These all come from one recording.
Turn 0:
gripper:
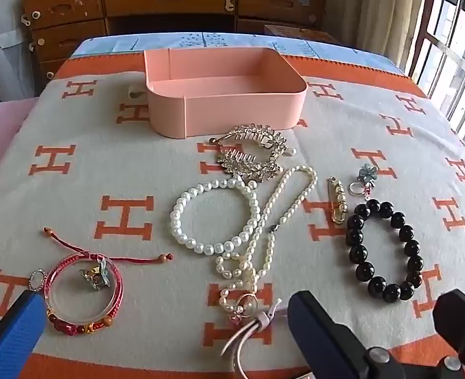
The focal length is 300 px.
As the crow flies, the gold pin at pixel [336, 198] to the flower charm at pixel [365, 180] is 4.6cm.
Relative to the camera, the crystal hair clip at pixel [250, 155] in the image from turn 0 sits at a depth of 28.4cm.
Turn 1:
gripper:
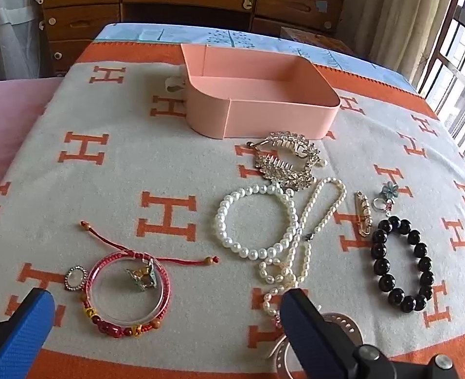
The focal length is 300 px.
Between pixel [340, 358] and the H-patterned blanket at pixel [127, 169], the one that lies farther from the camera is the H-patterned blanket at pixel [127, 169].
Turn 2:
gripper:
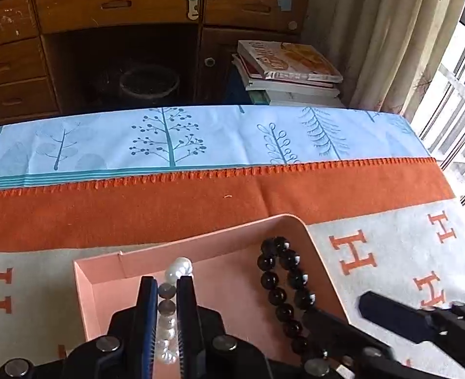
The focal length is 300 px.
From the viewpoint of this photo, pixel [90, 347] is 6.7cm away.
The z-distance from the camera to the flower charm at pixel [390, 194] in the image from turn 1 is 29.6cm.
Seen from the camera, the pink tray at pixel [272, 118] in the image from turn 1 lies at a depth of 28.0cm.
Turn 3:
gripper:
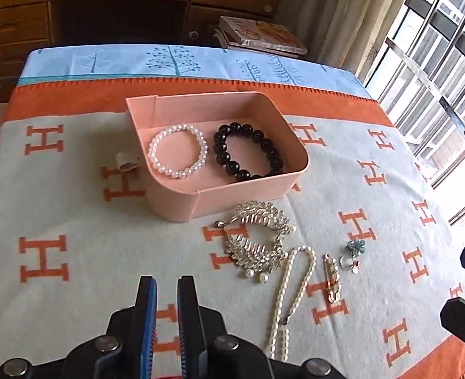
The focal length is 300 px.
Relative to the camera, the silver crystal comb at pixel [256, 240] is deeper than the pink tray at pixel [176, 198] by 4.4cm.
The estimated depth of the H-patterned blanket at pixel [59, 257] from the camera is 22.3cm.
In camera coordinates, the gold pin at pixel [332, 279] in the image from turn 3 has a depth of 29.3cm.
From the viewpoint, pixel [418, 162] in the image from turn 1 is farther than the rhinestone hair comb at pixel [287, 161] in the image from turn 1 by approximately 6.2cm.
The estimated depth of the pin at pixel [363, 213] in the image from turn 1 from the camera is 27.2cm.
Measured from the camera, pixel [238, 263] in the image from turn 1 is 21.5cm away.
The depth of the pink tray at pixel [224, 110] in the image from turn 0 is 27.0cm.
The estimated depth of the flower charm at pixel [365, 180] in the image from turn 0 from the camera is 27.9cm.
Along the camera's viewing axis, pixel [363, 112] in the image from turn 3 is 52.0cm out.
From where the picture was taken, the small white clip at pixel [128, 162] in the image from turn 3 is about 26.6cm away.
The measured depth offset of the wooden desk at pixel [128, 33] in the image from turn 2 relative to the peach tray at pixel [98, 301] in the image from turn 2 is 65.3cm.
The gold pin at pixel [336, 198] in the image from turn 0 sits 26.2cm from the camera.
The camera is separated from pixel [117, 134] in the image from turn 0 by 29.0cm.
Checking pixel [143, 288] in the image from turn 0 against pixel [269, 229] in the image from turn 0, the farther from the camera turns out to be pixel [269, 229] in the image from turn 0.
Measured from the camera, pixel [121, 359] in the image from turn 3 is 6.7cm away.
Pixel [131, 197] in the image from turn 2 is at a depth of 27.2cm.
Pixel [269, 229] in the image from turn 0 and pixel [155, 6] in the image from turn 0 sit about 103.9cm from each other.
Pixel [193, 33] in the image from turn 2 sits 88.2cm from the camera.
